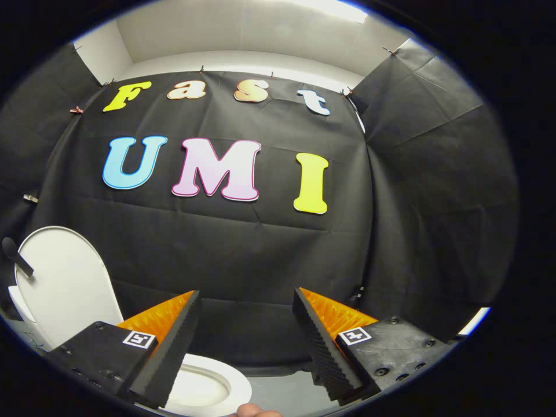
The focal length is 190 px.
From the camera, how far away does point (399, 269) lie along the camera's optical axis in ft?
2.109

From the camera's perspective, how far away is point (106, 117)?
710mm

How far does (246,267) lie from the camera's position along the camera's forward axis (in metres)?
0.710

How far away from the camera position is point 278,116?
903 mm

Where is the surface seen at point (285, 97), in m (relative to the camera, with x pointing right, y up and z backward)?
(0.073, 0.756, -0.952)

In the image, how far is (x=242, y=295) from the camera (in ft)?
2.240

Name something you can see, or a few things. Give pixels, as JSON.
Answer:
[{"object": "person", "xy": [251, 410]}]

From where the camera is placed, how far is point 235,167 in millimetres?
787

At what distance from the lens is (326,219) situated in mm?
818

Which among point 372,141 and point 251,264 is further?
point 372,141

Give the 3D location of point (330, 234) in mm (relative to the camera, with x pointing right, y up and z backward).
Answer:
(236, -129, -807)

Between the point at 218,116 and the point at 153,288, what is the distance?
1.001 m

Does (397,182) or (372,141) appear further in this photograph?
(372,141)

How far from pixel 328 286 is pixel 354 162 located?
706 millimetres

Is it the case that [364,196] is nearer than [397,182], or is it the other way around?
[397,182]

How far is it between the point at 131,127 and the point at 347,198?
1240 mm

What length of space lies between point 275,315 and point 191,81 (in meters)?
1.608

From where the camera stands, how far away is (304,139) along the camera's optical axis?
89.2cm
